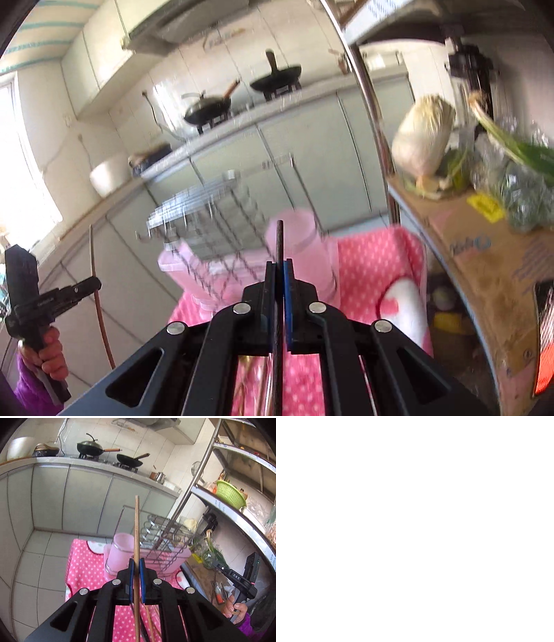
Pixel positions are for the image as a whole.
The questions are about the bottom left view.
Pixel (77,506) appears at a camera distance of 0.84 metres.
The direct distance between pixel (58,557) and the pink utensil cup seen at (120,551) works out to 0.84 metres.
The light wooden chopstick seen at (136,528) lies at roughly 0.14 metres from the camera.
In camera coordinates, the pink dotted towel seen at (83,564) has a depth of 0.32 metres.
